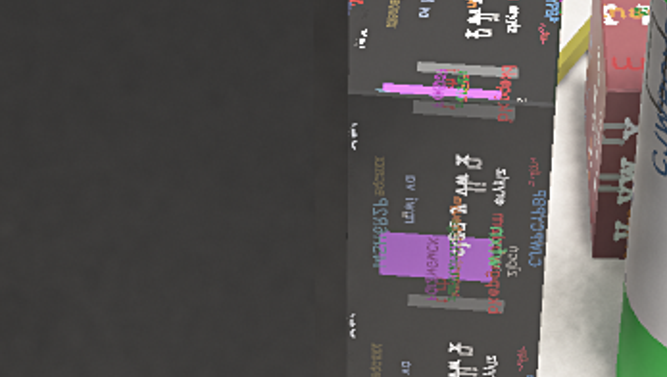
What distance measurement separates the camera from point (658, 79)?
74.1 cm

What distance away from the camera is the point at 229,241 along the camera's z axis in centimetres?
53.6

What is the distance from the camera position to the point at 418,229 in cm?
69.3

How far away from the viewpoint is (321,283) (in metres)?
0.513

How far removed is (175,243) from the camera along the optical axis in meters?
0.558

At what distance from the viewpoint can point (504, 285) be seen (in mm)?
702
